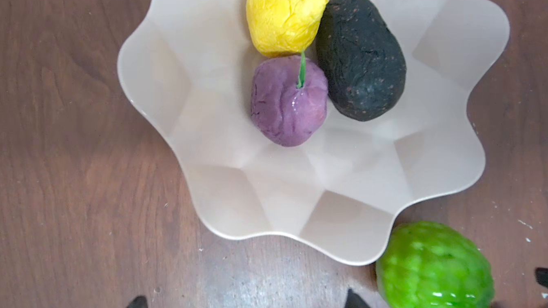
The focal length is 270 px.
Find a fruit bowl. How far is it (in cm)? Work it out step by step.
Location: (223, 193)
Endpoints: (134, 30), (470, 94)
Span in pixels = √((470 − 134)² + (94 − 30)²) = 342 px
Real span ≈ 23.2 cm
Distance from the camera = focal length × real span ÷ span in pixels = 270 × 23.2 ÷ 342 = 18.3 cm
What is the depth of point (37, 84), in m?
0.21
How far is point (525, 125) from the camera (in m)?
0.27
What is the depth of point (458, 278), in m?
0.19
